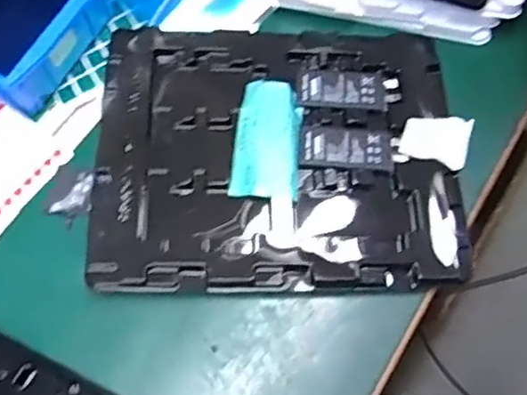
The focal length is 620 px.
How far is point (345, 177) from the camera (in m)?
0.48
